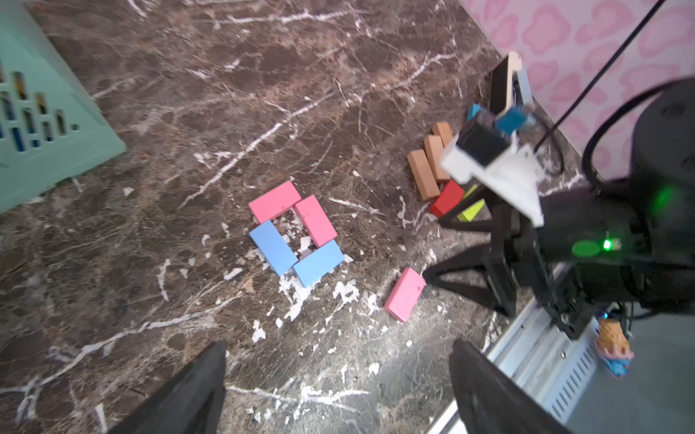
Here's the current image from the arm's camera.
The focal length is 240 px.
### Would pixel x=316, y=184 be more than 40 cm from the camera in this shot?
(A) Yes (B) No
B

### For pixel x=352, y=73 and pixel x=83, y=319, whose distance to the camera is larger?
(A) pixel x=83, y=319 (B) pixel x=352, y=73
B

### Compute the norm of the vector from pixel x=607, y=145 to pixel x=316, y=184.
(A) 24.0 cm (B) 65.1 cm (C) 14.6 cm (D) 39.5 cm
B

### is pixel x=165, y=244 behind pixel x=160, y=406 depth-wise
(A) Yes (B) No
A

### Pixel x=94, y=417 is how far from the camera?
(A) 22.2 cm (B) 6.6 cm (C) 9.9 cm (D) 14.8 cm
A

